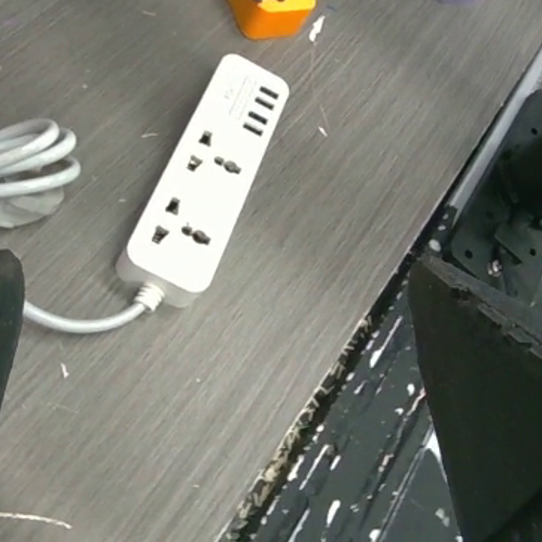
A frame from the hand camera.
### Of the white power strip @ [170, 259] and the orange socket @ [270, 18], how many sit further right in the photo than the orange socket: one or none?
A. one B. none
B

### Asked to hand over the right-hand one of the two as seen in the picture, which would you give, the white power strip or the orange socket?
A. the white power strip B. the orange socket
B

